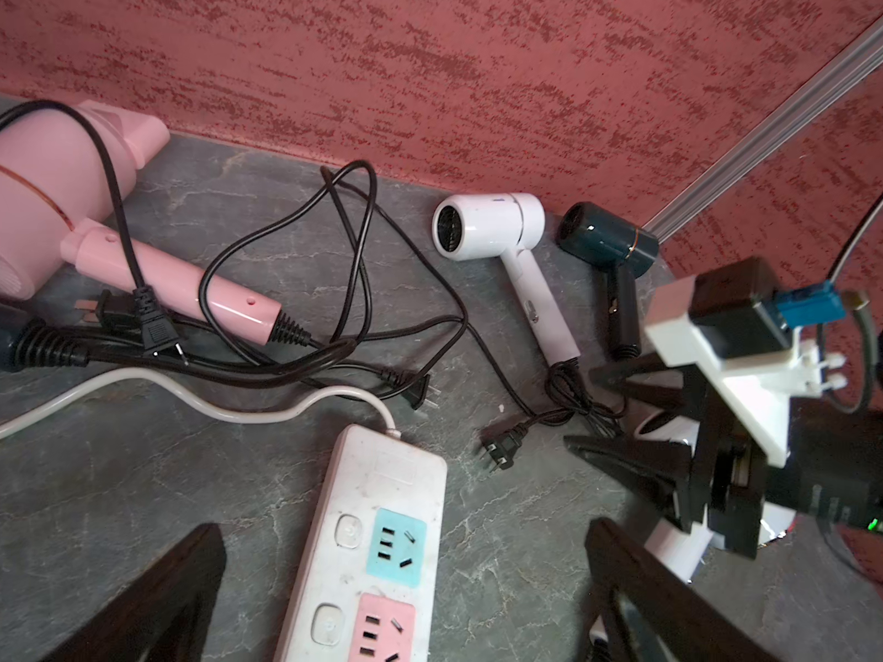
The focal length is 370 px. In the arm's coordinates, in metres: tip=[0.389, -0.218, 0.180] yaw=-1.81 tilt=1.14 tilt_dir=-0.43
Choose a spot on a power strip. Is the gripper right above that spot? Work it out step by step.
Power strip: at (362, 598)
Going straight down, the gripper lands at: (304, 579)
Error right in the image ≈ 0.033 m
Error up in the image ≈ -0.007 m
Image right, in the arm's axes = (cos(yaw), sin(yaw)) = (cos(-1.81), sin(-1.81)) = (-0.237, -0.972)
Image up, in the arm's axes = (-sin(yaw), cos(yaw)) = (0.972, -0.237)
Move = error right · image right + error up · image up = 0.033 · (-0.237, -0.972) + (-0.007) · (0.972, -0.237) = (-0.015, -0.030) m
Goal = tip + move = (0.389, -0.218) + (-0.015, -0.030) = (0.374, -0.248) m
Length of the move = √((-0.015)² + (-0.030)²) = 0.034 m
Lined up (within 0.02 m)? 0.034 ≥ 0.02, so no
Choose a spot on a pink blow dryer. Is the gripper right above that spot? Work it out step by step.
Pink blow dryer: at (1, 214)
Going straight down, the gripper lands at: (304, 579)
Error right in the image ≈ -0.195 m
Error up in the image ≈ 0.151 m
Image right, in the arm's axes = (cos(yaw), sin(yaw)) = (cos(-1.81), sin(-1.81)) = (-0.237, -0.972)
Image up, in the arm's axes = (-sin(yaw), cos(yaw)) = (0.972, -0.237)
Move = error right · image right + error up · image up = -0.195 · (-0.237, -0.972) + 0.151 · (0.972, -0.237) = (0.193, 0.154) m
Goal = tip + move = (0.389, -0.218) + (0.193, 0.154) = (0.582, -0.064) m
Length of the move = √(0.193² + 0.154²) = 0.247 m
Lined up (within 0.02 m)? 0.247 ≥ 0.02, so no
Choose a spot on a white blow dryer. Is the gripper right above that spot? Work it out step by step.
White blow dryer: at (483, 226)
Going straight down, the gripper lands at: (304, 579)
Error right in the image ≈ 0.131 m
Error up in the image ≈ 0.290 m
Image right, in the arm's axes = (cos(yaw), sin(yaw)) = (cos(-1.81), sin(-1.81)) = (-0.237, -0.972)
Image up, in the arm's axes = (-sin(yaw), cos(yaw)) = (0.972, -0.237)
Move = error right · image right + error up · image up = 0.131 · (-0.237, -0.972) + 0.290 · (0.972, -0.237) = (0.251, -0.196) m
Goal = tip + move = (0.389, -0.218) + (0.251, -0.196) = (0.640, -0.414) m
Length of the move = √(0.251² + (-0.196)²) = 0.318 m
Lined up (within 0.02 m)? 0.318 ≥ 0.02, so no
